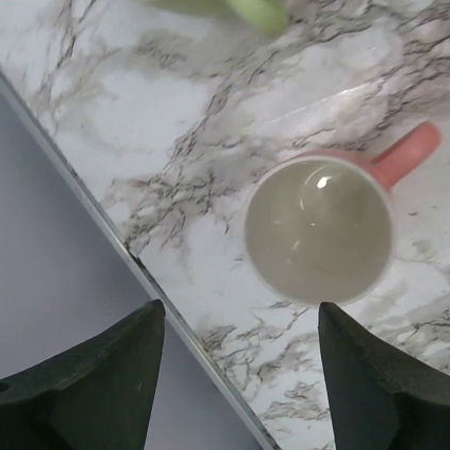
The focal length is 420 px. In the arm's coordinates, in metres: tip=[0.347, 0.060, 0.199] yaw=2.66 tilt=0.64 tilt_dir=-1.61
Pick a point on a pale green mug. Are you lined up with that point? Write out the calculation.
Pale green mug: pixel (266, 15)
Going straight down, the gripper lands at: (322, 214)
Error right in the image ≈ -0.018 m
Error up in the image ≈ 0.117 m
Image right, in the arm's axes = (cos(yaw), sin(yaw)) = (cos(2.66), sin(2.66)) = (-0.886, 0.463)
Image up, in the arm's axes = (-sin(yaw), cos(yaw)) = (-0.463, -0.886)
Move = error right · image right + error up · image up = -0.018 · (-0.886, 0.463) + 0.117 · (-0.463, -0.886) = (-0.038, -0.112) m
Target = tip + move = (0.347, 0.060) + (-0.038, -0.112) = (0.309, -0.052) m
Distance to move = √((-0.038)² + (-0.112)²) = 0.118 m
Lined up (within 0.02 m)? 0.118 ≥ 0.02, so no
